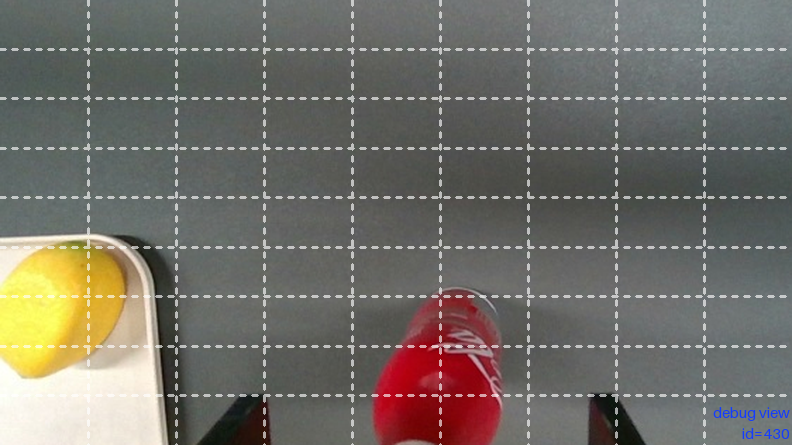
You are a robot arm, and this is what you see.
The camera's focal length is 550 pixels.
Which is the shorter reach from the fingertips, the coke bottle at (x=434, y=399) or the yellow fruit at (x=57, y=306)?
coke bottle
